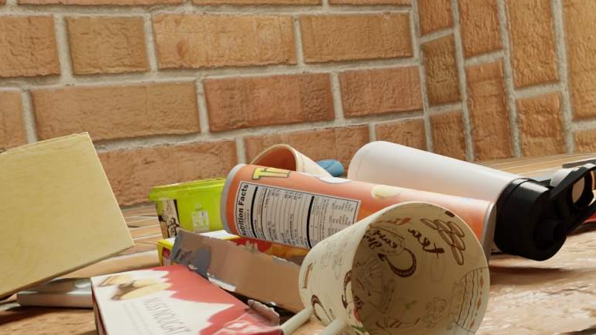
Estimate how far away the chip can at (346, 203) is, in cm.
56.1
